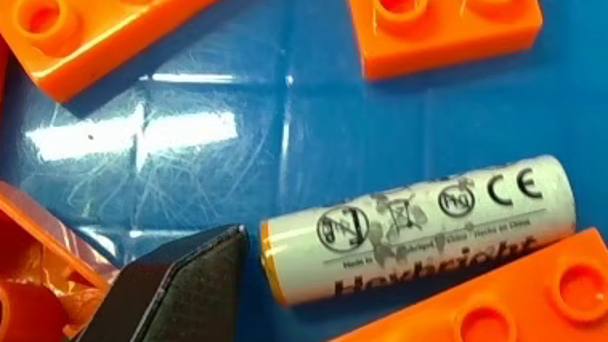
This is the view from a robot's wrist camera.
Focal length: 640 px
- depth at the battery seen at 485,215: 9.6 cm
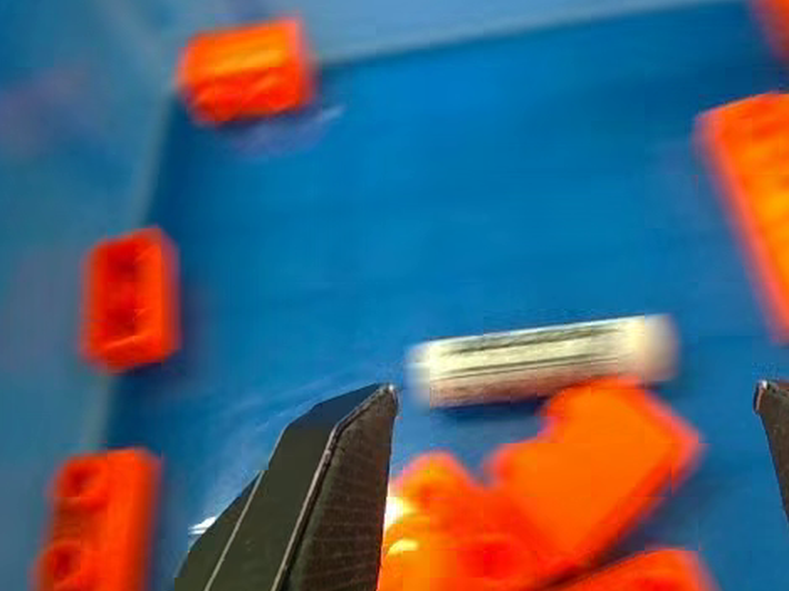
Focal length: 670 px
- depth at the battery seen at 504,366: 14.4 cm
